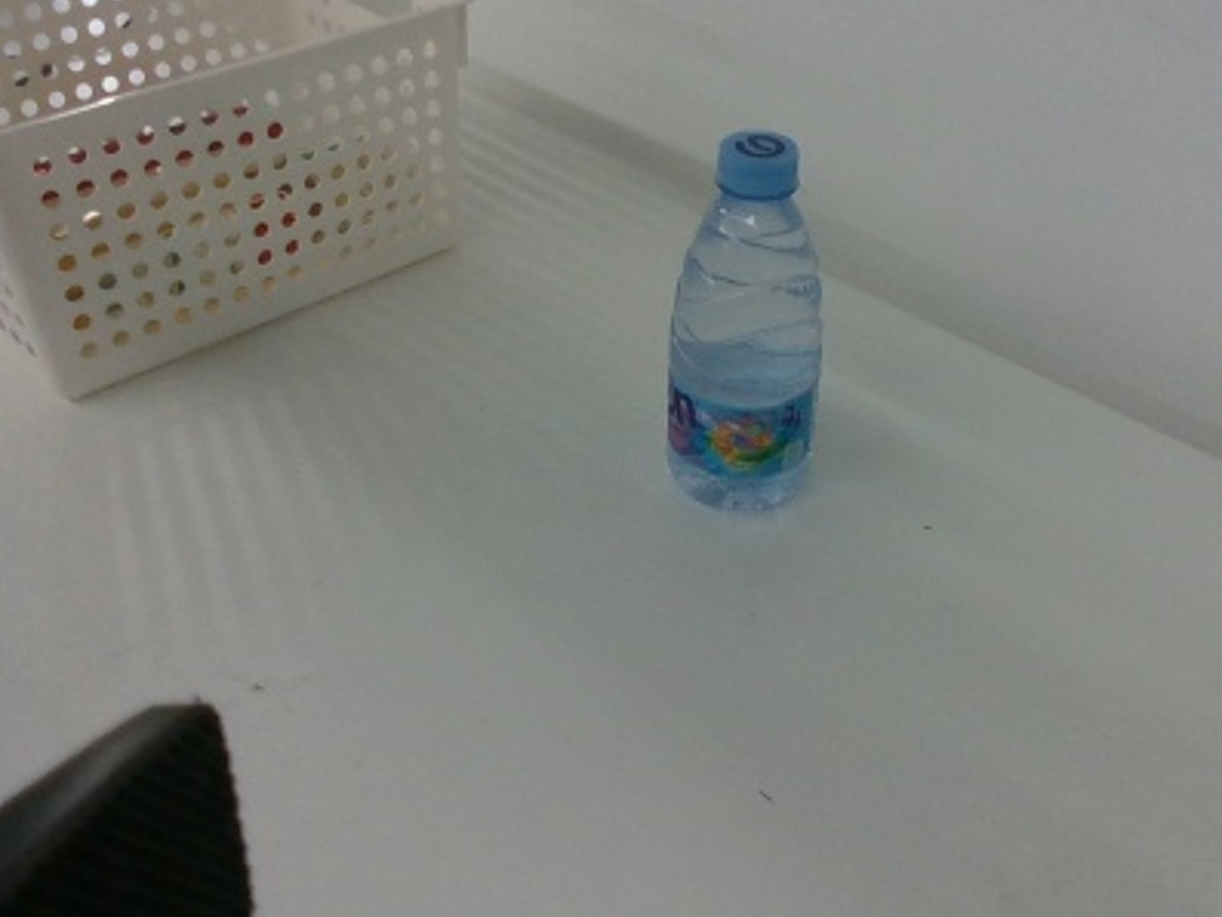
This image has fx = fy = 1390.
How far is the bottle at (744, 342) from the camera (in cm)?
61.4
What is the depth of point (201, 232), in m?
0.671
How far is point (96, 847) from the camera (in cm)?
9.9
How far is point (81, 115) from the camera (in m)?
0.593
